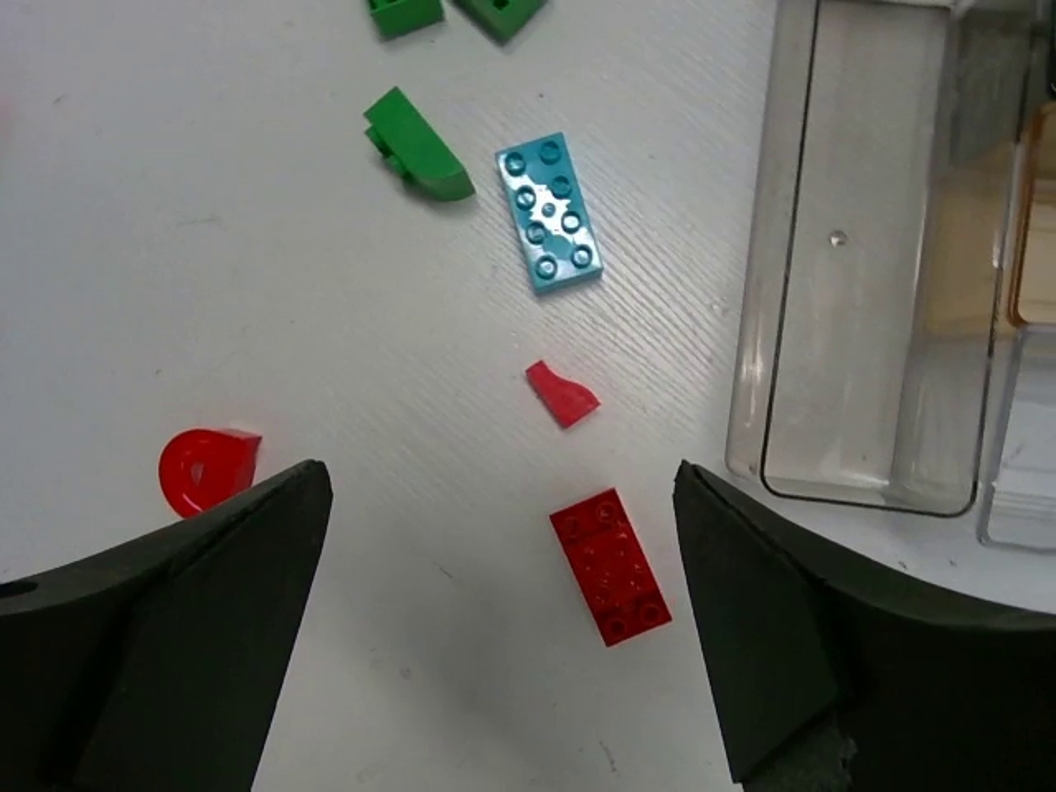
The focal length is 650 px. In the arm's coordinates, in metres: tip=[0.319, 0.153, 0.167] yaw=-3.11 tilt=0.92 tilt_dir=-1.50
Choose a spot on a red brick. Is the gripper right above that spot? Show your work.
Red brick: at (611, 566)
Going straight down, the gripper lands at: (534, 453)
Error right in the image ≈ 0.034 m
Error up in the image ≈ -0.049 m
Image right, in the arm's axes = (cos(yaw), sin(yaw)) = (cos(-3.11), sin(-3.11)) = (-1.000, -0.032)
Image up, in the arm's axes = (-sin(yaw), cos(yaw)) = (0.032, -1.000)
Move = error right × image right + error up × image up = 0.034 × (-1.000, -0.032) + (-0.049) × (0.032, -1.000) = (-0.036, 0.048) m
Target = tip + move = (0.319, 0.153) + (-0.036, 0.048) = (0.283, 0.201) m
Distance to move = √((-0.036)² + 0.048²) = 0.060 m
Lined up (within 0.02 m)? 0.060 ≥ 0.02, so no
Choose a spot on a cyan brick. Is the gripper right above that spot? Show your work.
Cyan brick: at (550, 212)
Going straight down, the gripper lands at: (534, 453)
Error right in the image ≈ 0.007 m
Error up in the image ≈ 0.106 m
Image right, in the arm's axes = (cos(yaw), sin(yaw)) = (cos(-3.11), sin(-3.11)) = (-1.000, -0.032)
Image up, in the arm's axes = (-sin(yaw), cos(yaw)) = (0.032, -1.000)
Move = error right × image right + error up × image up = 0.007 × (-1.000, -0.032) + 0.106 × (0.032, -1.000) = (-0.004, -0.106) m
Target = tip + move = (0.319, 0.153) + (-0.004, -0.106) = (0.315, 0.047) m
Distance to move = √((-0.004)² + (-0.106)²) = 0.106 m
Lined up (within 0.02 m)? 0.106 ≥ 0.02, so no
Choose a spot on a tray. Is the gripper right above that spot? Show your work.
Tray: at (858, 330)
Going straight down, the gripper lands at: (534, 453)
Error right in the image ≈ 0.147 m
Error up in the image ≈ 0.056 m
Image right, in the arm's axes = (cos(yaw), sin(yaw)) = (cos(-3.11), sin(-3.11)) = (-1.000, -0.032)
Image up, in the arm's axes = (-sin(yaw), cos(yaw)) = (0.032, -1.000)
Move = error right × image right + error up × image up = 0.147 × (-1.000, -0.032) + 0.056 × (0.032, -1.000) = (-0.145, -0.061) m
Target = tip + move = (0.319, 0.153) + (-0.145, -0.061) = (0.174, 0.092) m
Distance to move = √((-0.145)² + (-0.061)²) = 0.157 m
Lined up (within 0.02 m)? 0.157 ≥ 0.02, so no
